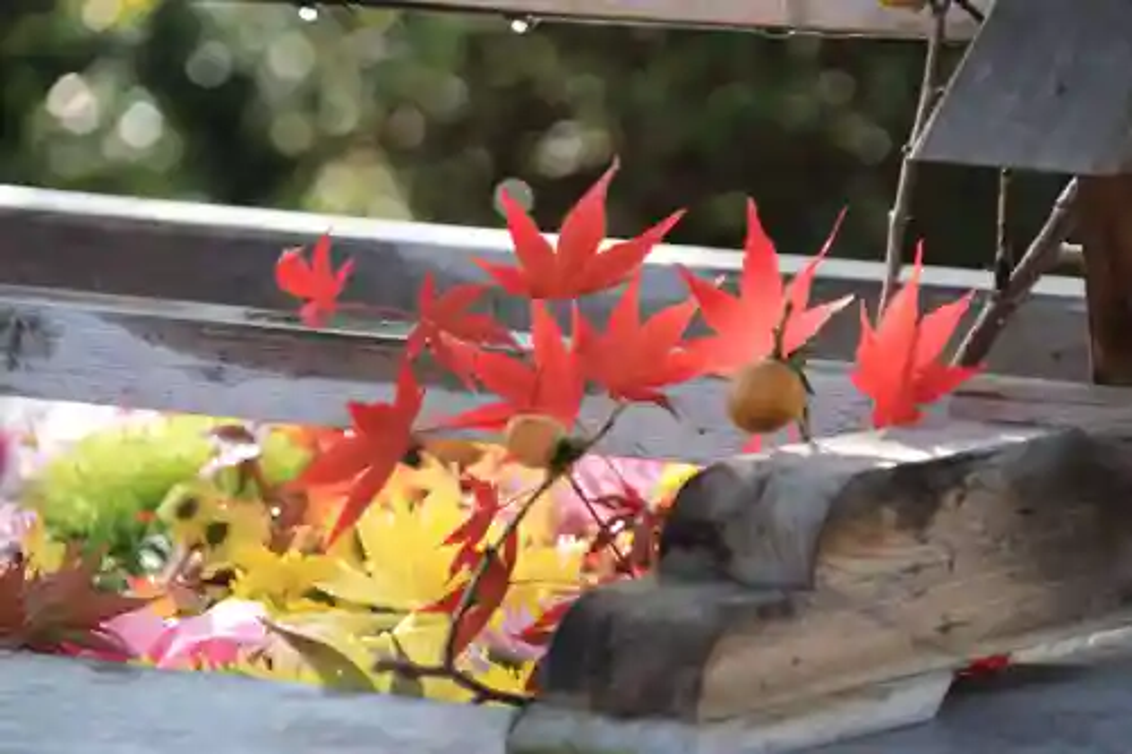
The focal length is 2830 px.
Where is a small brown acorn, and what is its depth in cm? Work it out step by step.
Pixel: (766, 397)
Opposite edges: (727, 413), (802, 381)
Size in the image = √((802 - 727)² + (413 - 381)²) = 82 px
Real size ≈ 2.1 cm
Distance = focal length · real size / size in the image = 2830 · 2.1 / 82 = 72.5 cm
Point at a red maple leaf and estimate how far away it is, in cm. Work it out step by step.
Pixel: (571, 250)
Opposite edges: (483, 268), (682, 213)
Size in the image = √((682 - 483)² + (268 - 213)²) = 206 px
Real size ≈ 5.5 cm
Distance = focal length · real size / size in the image = 2830 · 5.5 / 206 = 75.6 cm
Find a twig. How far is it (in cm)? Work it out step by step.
Pixel: (478, 578)
Opposite edges: (438, 675), (619, 404)
Size in the image = √((619 - 438)² + (675 - 404)²) = 326 px
Real size ≈ 8.0 cm
Distance = focal length · real size / size in the image = 2830 · 8.0 / 326 = 69.4 cm
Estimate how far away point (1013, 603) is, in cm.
73.7
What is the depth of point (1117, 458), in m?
0.755
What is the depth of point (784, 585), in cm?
68.8
